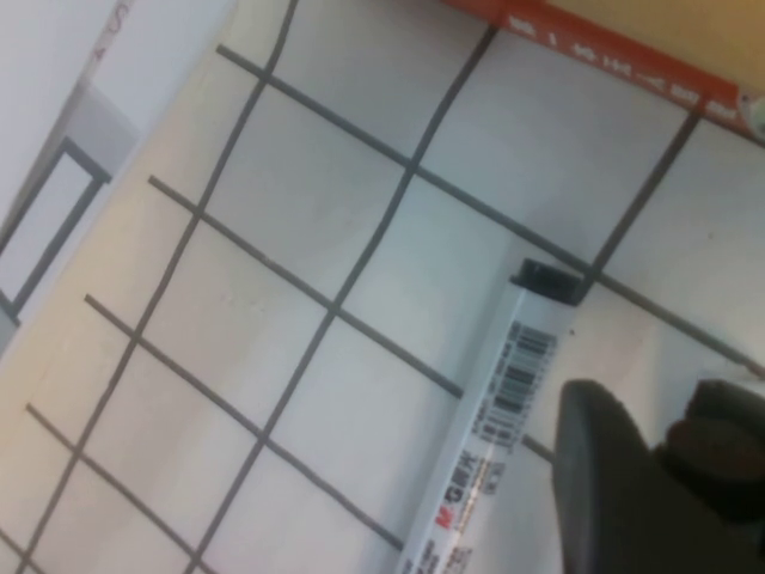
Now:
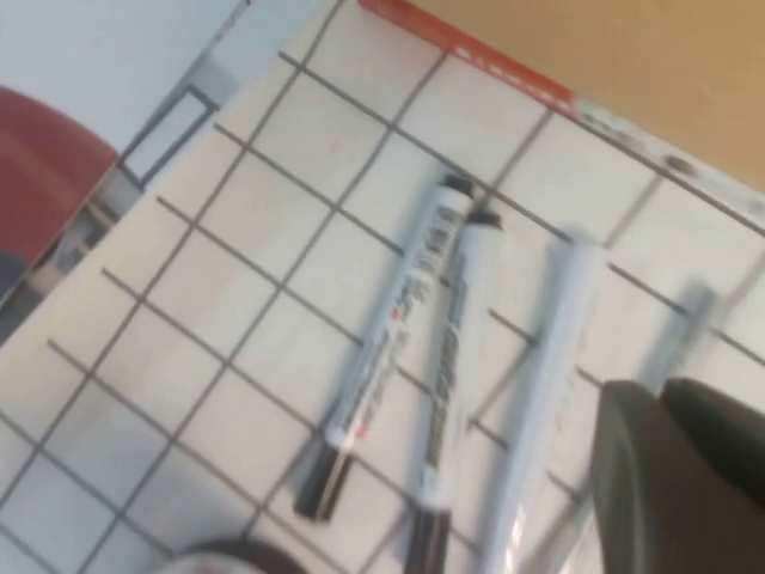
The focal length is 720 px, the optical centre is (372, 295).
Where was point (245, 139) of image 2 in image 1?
[195, 202]
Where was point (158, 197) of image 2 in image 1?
[86, 296]
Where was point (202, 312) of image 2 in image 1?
[157, 474]
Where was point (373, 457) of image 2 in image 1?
out of view
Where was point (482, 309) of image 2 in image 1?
hidden
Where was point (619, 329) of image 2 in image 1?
out of view
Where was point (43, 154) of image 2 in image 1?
out of view
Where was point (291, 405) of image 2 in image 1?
out of view
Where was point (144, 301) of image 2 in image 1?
[81, 455]
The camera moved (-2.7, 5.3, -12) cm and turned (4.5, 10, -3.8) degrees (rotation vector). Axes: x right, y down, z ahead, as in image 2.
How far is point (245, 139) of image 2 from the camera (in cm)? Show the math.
In image 1: (195, 202)
Lens distortion: small
Without the rotation = (195, 202) rotated by (-4.5, -10, 3.8) degrees = (62, 239)
Parallax in x = 62 - 245 = -183 px
Pixels from centre = 62 - 372 = -310 px
Depth = (focal length × move right - pixels from centre × move ahead) / parallax = (720 × (-2.7) - (-310) × (-12)) / (-183) = (-1944 - 3720) / (-183) = -5664 / (-183) = 31.0 cm
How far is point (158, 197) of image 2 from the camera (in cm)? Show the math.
In image 1: (86, 296)
Lens distortion: small
Without the rotation = (86, 296) rotated by (-4.5, -10, 3.8) degrees = (-74, 330)
Parallax in x = -74 - 158 = -232 px
Pixels from centre = -74 - 372 = -446 px
Depth = (focal length × move right - pixels from centre × move ahead) / parallax = (720 × (-2.7) - (-446) × (-12)) / (-232) = (-1944 - 5352) / (-232) = -7296 / (-232) = 31.4 cm
